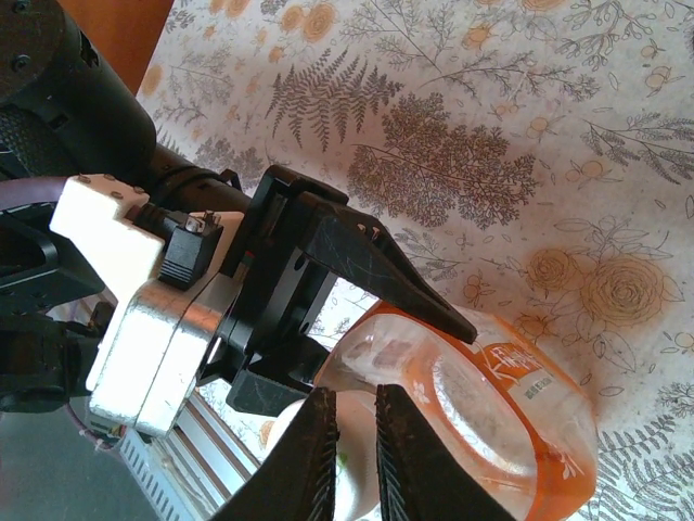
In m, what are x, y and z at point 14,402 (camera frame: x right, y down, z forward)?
(-0.298, 0.122, 0.372)

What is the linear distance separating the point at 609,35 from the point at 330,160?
0.222 m

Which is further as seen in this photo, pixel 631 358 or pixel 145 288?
pixel 631 358

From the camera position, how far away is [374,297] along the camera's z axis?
1.095 ft

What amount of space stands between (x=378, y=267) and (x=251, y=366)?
0.067m

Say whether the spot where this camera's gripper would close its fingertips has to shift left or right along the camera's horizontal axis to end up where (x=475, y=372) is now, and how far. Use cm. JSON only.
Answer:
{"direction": "right", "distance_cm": 4.6}

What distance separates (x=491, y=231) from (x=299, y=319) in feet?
0.503

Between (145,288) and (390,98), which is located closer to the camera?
(145,288)

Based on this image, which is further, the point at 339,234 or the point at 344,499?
the point at 339,234

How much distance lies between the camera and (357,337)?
0.166 meters

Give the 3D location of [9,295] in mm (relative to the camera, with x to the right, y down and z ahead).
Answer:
(-166, 15, 205)

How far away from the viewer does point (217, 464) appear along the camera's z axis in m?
0.394

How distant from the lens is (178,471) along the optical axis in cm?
41.7

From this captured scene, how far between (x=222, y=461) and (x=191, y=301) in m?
0.336

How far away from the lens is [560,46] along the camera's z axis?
28.4 centimetres

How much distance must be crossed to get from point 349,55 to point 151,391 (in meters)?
0.360

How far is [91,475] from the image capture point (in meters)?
0.499

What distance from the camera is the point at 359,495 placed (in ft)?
0.301

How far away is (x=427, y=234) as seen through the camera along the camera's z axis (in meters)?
0.316

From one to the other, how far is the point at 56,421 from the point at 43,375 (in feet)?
0.797

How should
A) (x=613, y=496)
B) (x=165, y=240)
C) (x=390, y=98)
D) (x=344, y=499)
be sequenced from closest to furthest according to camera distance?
(x=344, y=499) → (x=165, y=240) → (x=613, y=496) → (x=390, y=98)

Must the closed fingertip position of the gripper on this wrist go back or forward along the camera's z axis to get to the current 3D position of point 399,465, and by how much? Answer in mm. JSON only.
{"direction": "back", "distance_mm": 34}

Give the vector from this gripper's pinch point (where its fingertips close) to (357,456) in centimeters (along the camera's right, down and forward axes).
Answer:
(0.0, 1.1, -0.2)

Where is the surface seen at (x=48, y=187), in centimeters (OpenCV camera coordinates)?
(-8.1, -2.1, 11.3)

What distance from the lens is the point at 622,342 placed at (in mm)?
239

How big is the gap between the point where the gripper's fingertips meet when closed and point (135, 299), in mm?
63

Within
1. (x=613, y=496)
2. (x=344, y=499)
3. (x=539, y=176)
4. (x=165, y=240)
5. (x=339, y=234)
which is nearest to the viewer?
(x=344, y=499)
